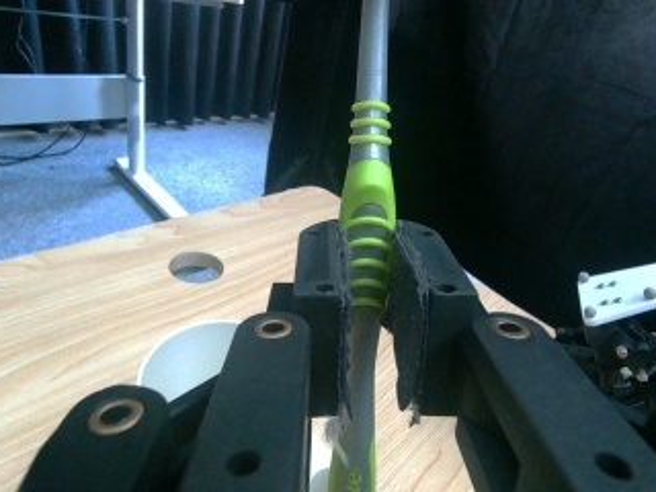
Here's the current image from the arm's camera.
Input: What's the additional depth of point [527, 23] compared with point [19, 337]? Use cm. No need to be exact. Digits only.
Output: 79
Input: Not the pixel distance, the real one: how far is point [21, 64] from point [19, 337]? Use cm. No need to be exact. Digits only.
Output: 184
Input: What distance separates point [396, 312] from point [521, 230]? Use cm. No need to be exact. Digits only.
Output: 122
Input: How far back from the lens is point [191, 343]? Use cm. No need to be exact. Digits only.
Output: 22
